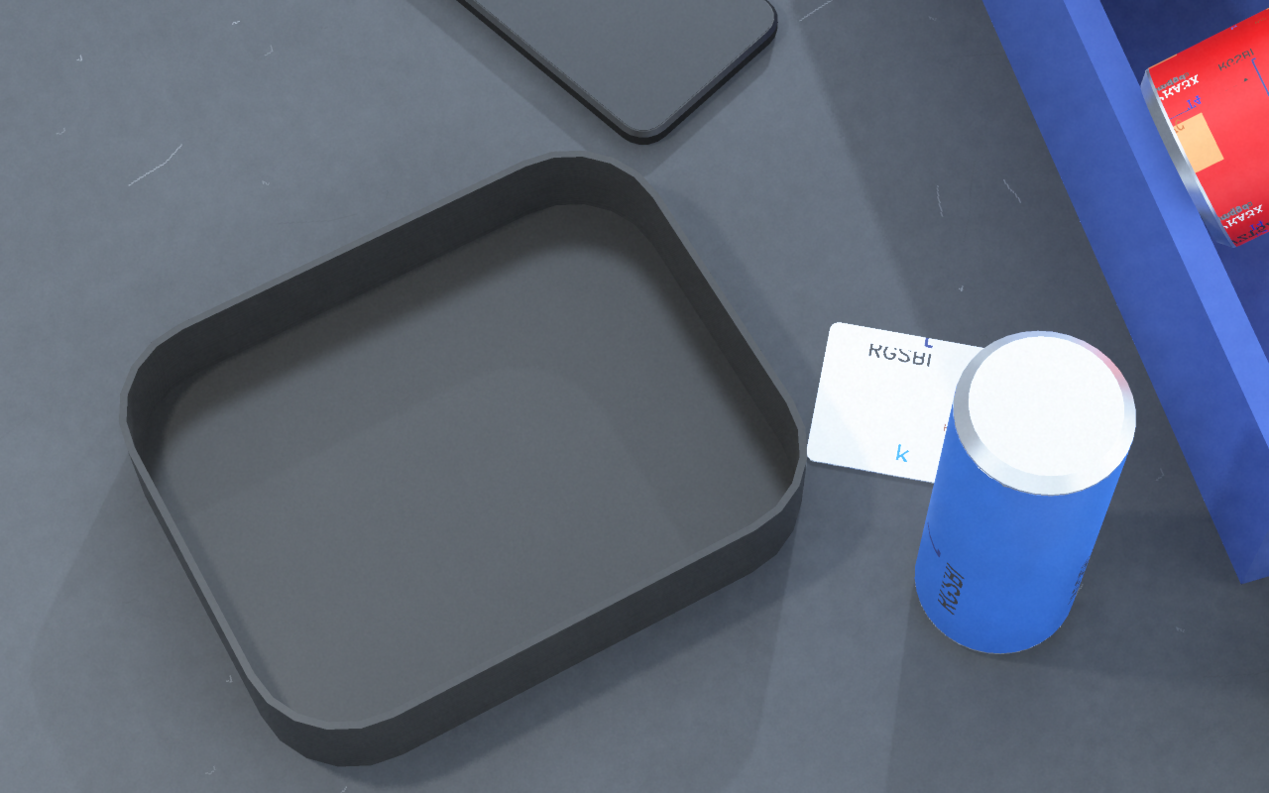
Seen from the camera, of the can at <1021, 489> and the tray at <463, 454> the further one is the tray.
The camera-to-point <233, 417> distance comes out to 0.953 m.
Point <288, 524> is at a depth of 0.935 m.
